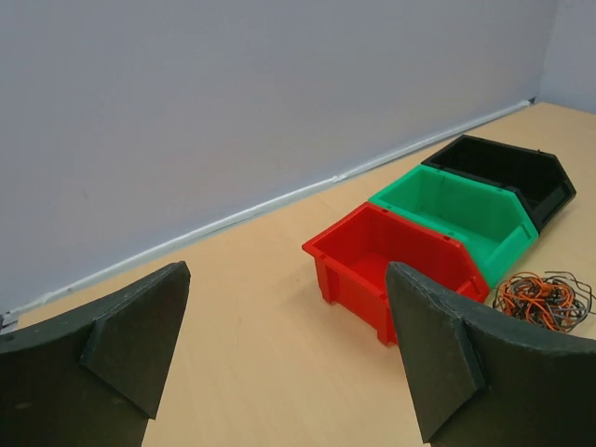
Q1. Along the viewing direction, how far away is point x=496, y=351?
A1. That's 68mm.

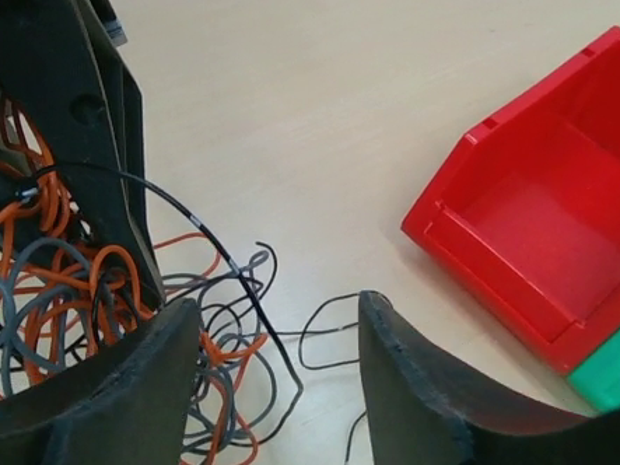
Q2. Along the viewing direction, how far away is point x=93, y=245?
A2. That's 160mm.

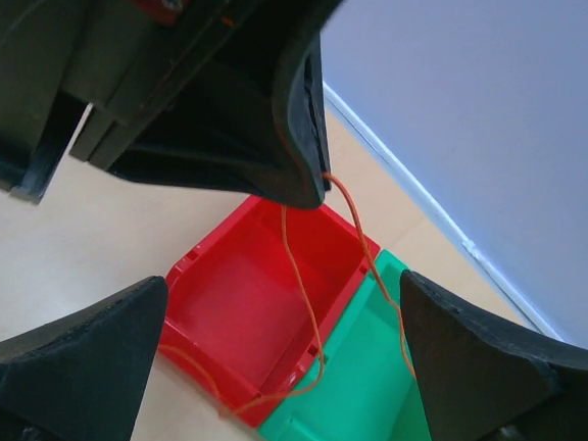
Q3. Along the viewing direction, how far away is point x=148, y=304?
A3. That's 129mm.

